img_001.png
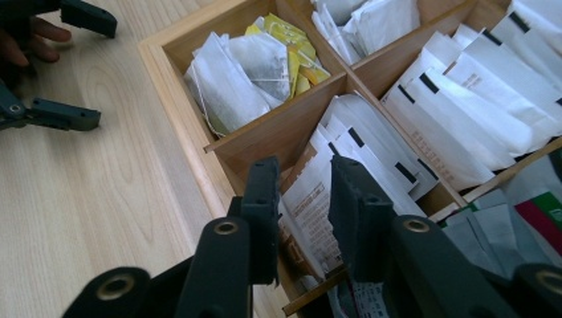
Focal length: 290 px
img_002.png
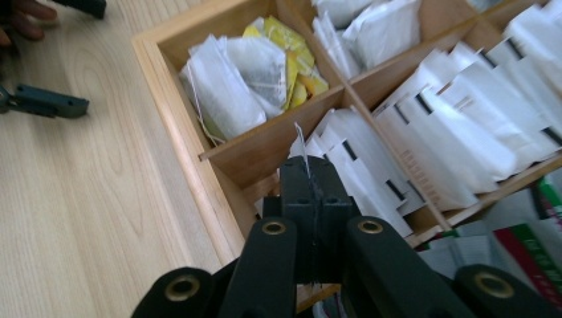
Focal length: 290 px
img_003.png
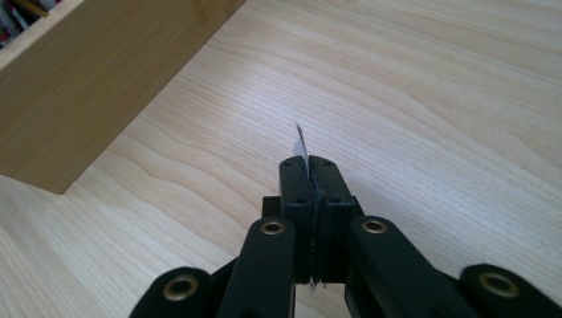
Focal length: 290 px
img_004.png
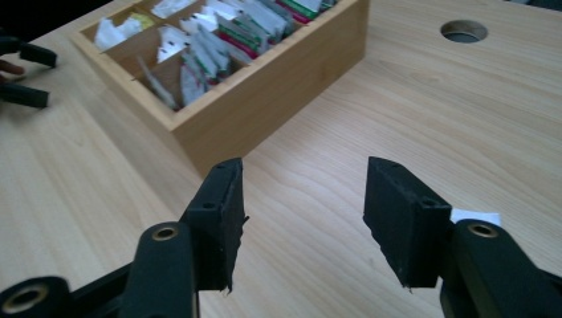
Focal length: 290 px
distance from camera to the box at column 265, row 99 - 24.9 cm
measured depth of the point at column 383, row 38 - 35.0 cm
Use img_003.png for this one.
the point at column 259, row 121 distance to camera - 18.8 cm
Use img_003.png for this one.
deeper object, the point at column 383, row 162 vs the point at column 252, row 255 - the point at column 383, row 162
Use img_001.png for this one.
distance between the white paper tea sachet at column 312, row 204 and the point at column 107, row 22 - 24.7 cm
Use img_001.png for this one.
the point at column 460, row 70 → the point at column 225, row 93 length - 10.6 cm
